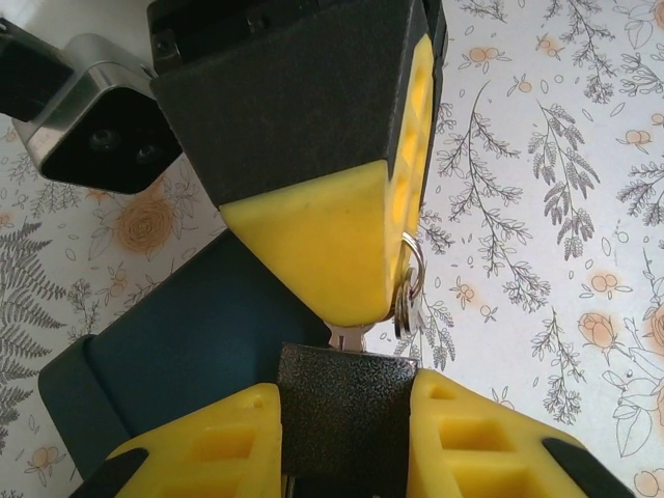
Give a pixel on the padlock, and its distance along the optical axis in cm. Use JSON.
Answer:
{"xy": [348, 410], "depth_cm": 8.4}

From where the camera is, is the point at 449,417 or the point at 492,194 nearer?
the point at 449,417

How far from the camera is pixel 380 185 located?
70 mm

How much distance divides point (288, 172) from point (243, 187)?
1.0 cm

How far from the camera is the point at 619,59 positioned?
26.9 cm

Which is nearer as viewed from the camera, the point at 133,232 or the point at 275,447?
the point at 275,447

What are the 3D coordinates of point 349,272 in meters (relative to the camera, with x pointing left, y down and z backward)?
(-0.003, 0.005, -0.083)

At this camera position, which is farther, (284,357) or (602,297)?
(602,297)

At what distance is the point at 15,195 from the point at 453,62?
348 mm

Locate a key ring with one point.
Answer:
[407, 296]

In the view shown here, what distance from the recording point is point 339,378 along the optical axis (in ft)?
0.282

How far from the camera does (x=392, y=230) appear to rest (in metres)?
0.079

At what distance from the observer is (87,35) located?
0.363ft

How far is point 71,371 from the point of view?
11.4 cm

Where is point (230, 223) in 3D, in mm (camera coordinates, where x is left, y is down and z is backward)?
(21, -5, -80)

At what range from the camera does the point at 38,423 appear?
0.805 feet

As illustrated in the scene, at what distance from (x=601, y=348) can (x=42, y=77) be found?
261mm

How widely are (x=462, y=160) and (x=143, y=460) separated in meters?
0.247

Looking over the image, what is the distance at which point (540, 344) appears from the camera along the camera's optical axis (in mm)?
217
